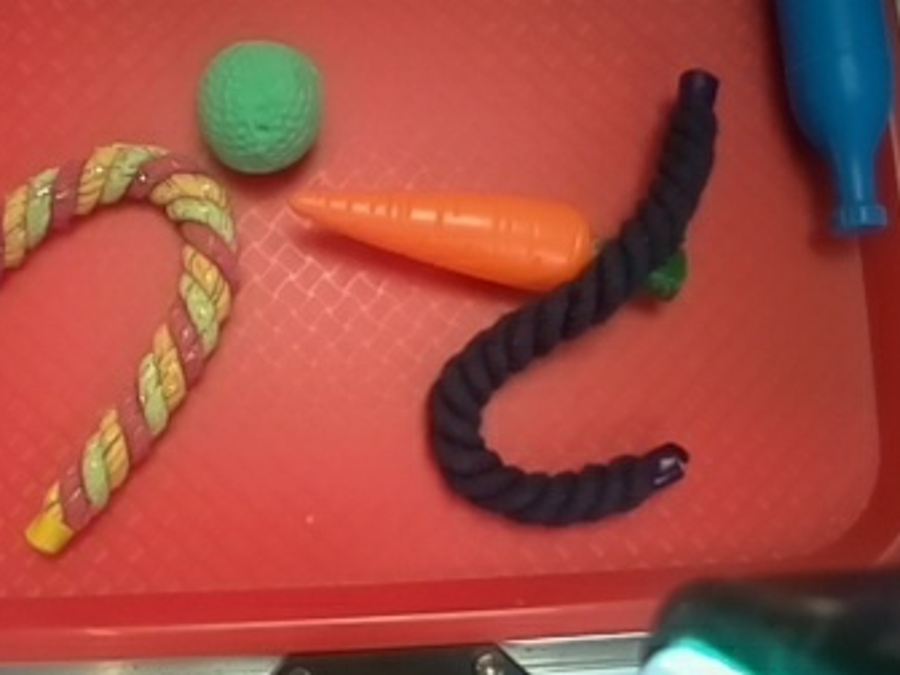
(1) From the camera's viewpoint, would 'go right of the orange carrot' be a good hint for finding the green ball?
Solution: no
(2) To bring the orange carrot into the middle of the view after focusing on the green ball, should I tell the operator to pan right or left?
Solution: right
